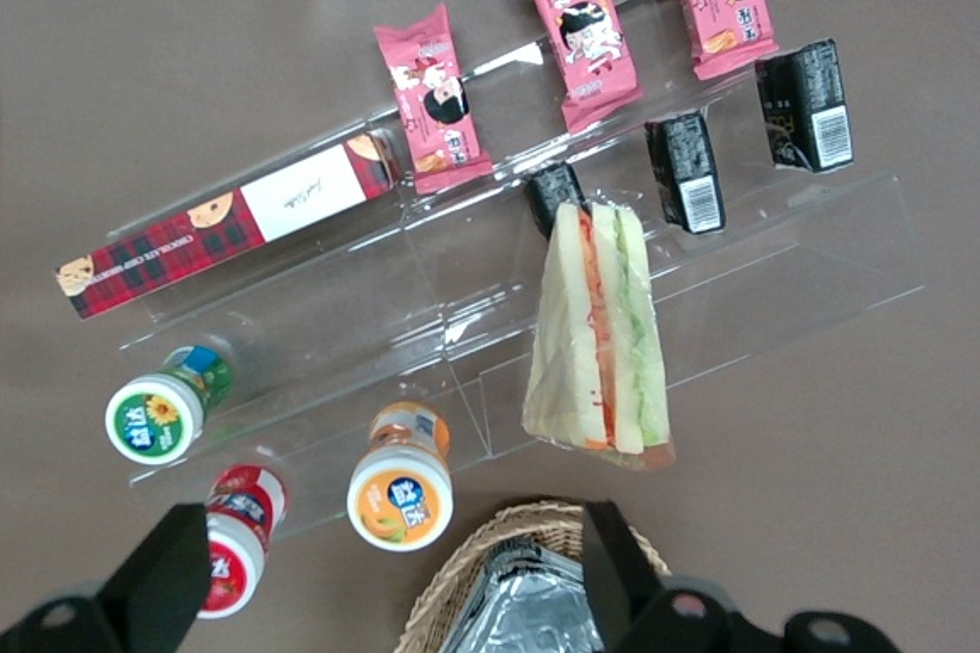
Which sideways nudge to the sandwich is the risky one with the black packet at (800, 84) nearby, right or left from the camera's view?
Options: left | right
right

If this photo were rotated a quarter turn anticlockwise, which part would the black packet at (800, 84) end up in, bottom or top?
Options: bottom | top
top

